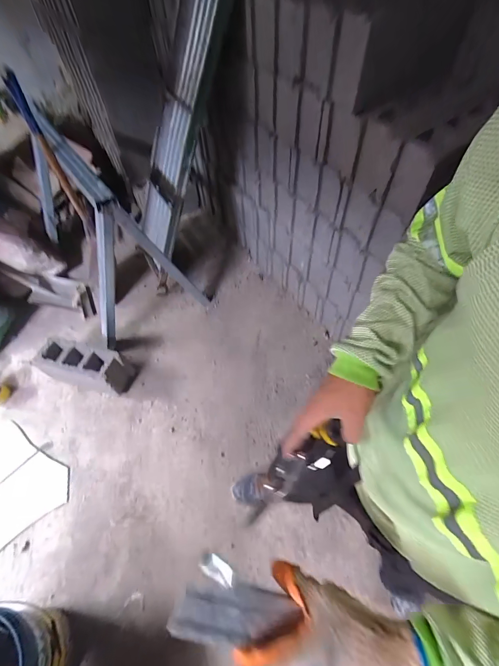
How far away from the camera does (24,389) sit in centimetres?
150.1

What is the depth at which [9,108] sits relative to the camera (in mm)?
1760

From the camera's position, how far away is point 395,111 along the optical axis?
918mm

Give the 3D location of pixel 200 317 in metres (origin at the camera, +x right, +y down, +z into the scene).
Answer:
(-0.266, -0.084, 1.683)

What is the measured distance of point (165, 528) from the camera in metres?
1.124

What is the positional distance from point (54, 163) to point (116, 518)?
4.694 ft

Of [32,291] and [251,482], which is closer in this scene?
[251,482]

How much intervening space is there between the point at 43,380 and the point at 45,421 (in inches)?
9.63

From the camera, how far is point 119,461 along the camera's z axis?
4.205 feet

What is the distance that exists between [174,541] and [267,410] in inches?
23.42

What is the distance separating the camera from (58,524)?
1165 millimetres

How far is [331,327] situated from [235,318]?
0.500 m

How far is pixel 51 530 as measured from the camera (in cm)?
115.3

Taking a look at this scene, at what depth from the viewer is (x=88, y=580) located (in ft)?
3.437

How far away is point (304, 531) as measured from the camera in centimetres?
114.5

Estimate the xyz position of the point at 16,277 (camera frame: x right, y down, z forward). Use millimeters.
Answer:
(-1251, -297, 1674)

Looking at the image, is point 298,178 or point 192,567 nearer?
point 192,567

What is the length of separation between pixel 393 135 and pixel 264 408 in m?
1.103

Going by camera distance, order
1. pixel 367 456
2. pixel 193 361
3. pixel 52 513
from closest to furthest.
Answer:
pixel 367 456 → pixel 52 513 → pixel 193 361

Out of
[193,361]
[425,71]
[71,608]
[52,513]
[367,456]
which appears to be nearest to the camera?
[367,456]

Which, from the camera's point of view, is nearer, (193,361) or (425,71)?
(425,71)

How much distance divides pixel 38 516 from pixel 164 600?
565mm

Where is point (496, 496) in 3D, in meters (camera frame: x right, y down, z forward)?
(0.189, 0.125, 0.238)
